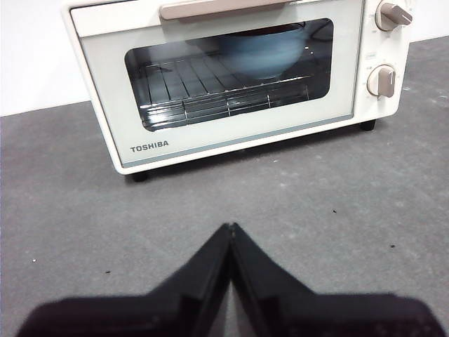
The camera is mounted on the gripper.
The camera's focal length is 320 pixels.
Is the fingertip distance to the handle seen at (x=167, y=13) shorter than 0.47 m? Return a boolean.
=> true
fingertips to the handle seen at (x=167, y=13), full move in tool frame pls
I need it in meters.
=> left: 0.058 m, up: 0.101 m and forward: 0.216 m
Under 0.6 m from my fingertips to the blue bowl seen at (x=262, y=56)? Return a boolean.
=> true
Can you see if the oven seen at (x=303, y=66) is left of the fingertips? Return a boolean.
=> false
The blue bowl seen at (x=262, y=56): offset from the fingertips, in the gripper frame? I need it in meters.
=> right: 0.035 m, up: 0.064 m and forward: 0.261 m
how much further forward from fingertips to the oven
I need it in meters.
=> 0.275 m
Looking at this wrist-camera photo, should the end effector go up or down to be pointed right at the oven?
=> up
